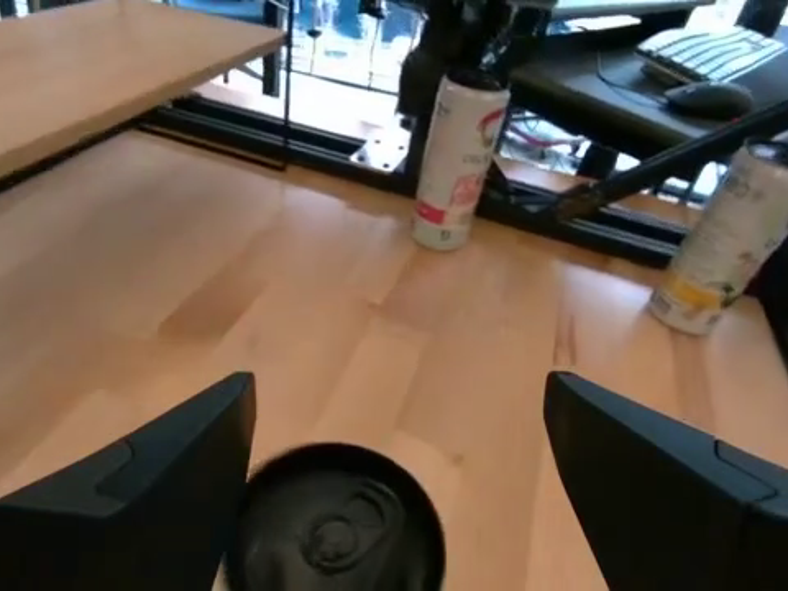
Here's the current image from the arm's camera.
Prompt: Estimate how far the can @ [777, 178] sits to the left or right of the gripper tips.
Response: Right by 29.0 centimetres

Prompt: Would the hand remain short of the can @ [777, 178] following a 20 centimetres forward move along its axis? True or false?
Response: True

